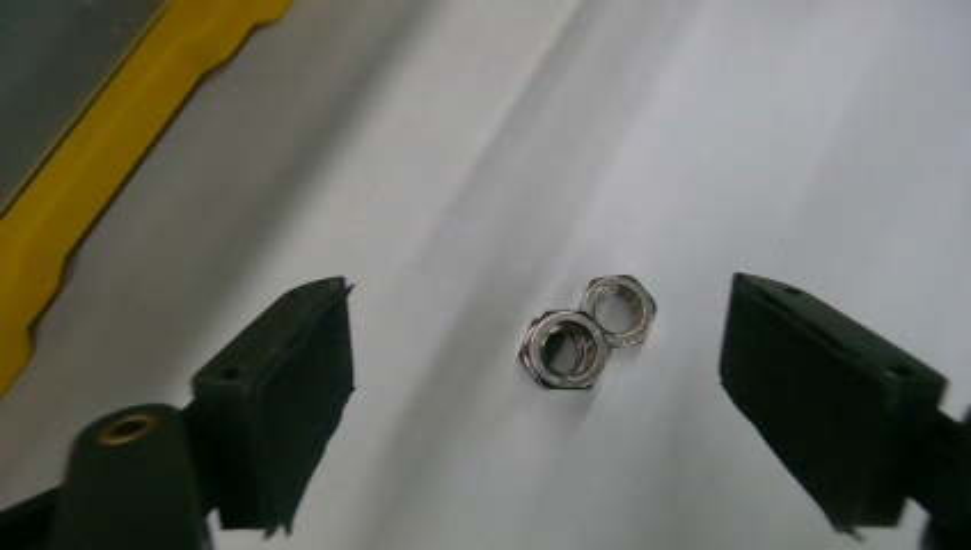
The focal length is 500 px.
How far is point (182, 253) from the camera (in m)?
0.17
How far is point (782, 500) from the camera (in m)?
0.14
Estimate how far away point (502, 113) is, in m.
0.17
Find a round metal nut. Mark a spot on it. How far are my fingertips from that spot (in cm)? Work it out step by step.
Where the fingertips would meet: pixel (528, 307), depth ≈ 11.4 cm
Round metal nut: pixel (569, 324), depth ≈ 13.9 cm
Ahead = object depth - fingertip depth = 13.9 - 11.4 = 2.5 cm
Right of the fingertips ≈ 1.3 cm
Down from the fingertips ≈ 0.6 cm
Straight-line distance = √(ahead² + right² + down²) = √(2.5² + 1.3² + 0.6²) = 2.9 cm
